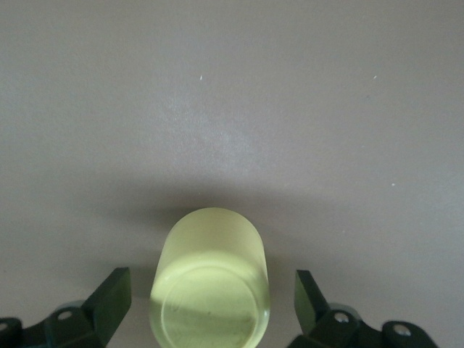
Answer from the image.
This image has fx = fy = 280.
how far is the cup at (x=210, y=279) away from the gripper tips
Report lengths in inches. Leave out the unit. 1.6
